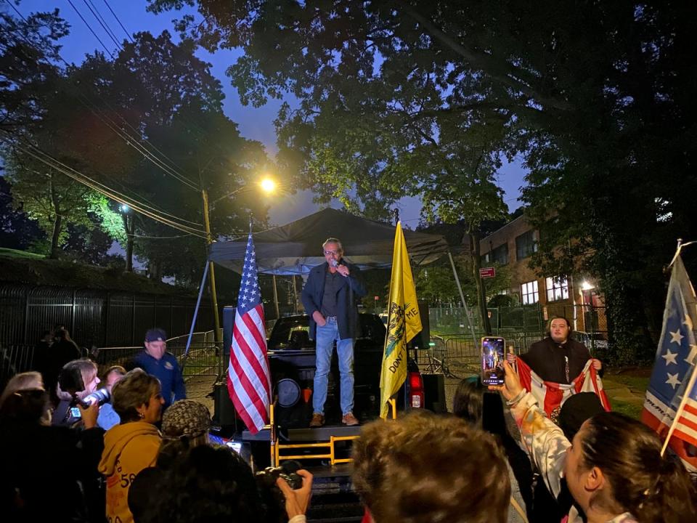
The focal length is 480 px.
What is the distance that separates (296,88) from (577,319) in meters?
17.6

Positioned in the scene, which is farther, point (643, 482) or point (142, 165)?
point (142, 165)

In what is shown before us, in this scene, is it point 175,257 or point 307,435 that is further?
point 175,257

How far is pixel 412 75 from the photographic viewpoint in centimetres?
1758

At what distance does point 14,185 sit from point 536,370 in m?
28.2

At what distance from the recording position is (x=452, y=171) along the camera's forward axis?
58.5 ft

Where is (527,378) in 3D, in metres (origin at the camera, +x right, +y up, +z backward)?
(1.92, -1.26, -5.14)

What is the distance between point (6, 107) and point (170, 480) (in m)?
20.4

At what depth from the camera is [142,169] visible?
3481 centimetres

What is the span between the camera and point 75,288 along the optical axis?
1566 cm

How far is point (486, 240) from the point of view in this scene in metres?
46.0

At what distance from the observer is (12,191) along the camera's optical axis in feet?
82.7

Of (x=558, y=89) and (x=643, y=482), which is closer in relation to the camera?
(x=643, y=482)

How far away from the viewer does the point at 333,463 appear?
4.74m

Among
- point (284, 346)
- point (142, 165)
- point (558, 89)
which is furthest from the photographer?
point (142, 165)

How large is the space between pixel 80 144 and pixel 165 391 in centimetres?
2275

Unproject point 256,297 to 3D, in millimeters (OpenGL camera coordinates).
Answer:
(-1097, -429, -5730)

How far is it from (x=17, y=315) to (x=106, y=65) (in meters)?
23.2

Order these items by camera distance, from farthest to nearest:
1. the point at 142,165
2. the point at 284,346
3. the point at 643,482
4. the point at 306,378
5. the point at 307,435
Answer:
1. the point at 142,165
2. the point at 284,346
3. the point at 306,378
4. the point at 307,435
5. the point at 643,482

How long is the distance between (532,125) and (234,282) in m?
31.4

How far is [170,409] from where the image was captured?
268 centimetres

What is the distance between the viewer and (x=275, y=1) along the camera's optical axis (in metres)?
15.4

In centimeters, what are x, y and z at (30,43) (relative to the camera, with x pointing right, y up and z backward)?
(-1125, 770, -1698)
